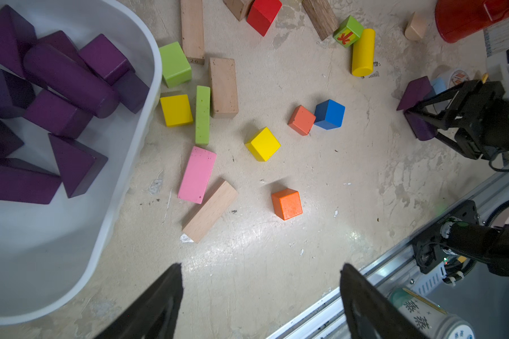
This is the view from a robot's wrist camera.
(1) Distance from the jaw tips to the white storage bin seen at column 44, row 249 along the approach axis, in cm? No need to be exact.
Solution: 7 centimeters.
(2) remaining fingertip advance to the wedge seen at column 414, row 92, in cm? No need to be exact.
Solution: 28 centimeters.
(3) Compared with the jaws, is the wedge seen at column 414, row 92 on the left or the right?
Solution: Right.
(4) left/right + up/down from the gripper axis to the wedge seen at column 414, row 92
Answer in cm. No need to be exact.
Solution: 26 centimeters to the right and 4 centimeters up.
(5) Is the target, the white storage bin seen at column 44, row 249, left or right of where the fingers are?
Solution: Left.
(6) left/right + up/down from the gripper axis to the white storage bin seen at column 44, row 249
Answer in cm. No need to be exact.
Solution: 22 centimeters to the left and 7 centimeters down.
